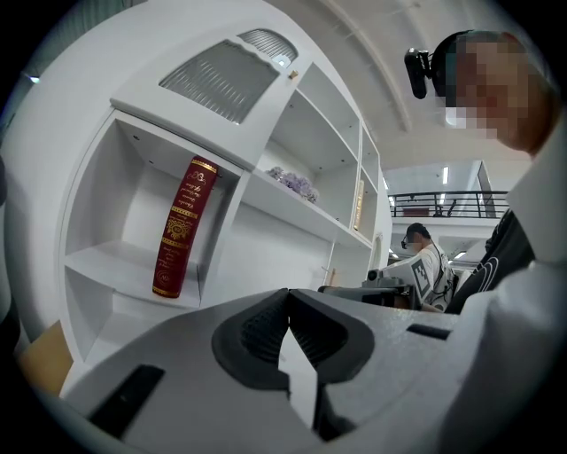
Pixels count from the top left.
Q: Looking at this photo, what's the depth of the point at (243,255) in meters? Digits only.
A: 0.482
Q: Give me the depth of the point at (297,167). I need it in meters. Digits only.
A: 0.606
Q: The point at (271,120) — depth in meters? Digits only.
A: 0.239
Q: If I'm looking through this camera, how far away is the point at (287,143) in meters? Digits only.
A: 0.526
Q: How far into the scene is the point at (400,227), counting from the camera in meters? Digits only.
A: 2.841
